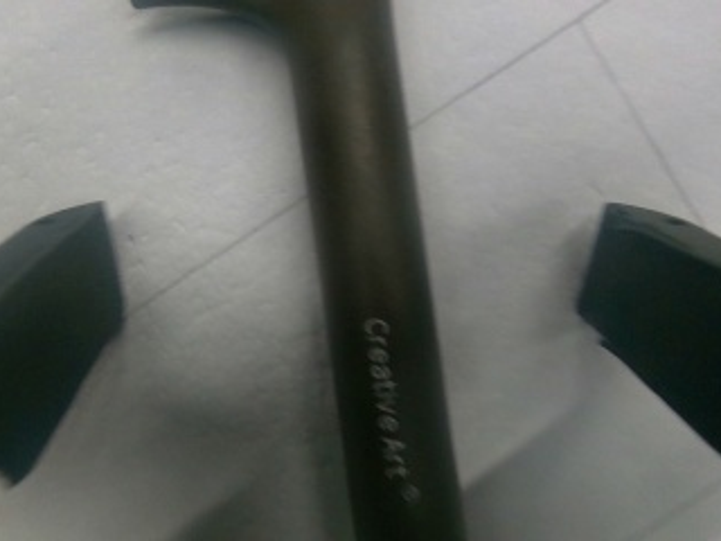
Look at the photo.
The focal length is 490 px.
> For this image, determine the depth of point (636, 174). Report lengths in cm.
9.9 cm
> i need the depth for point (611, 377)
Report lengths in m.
0.100 m
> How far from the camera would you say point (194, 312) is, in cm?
9.2 cm
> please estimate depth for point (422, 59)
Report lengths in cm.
9.4 cm
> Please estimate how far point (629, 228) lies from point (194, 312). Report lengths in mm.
74 mm
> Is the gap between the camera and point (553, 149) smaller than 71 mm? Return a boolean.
False
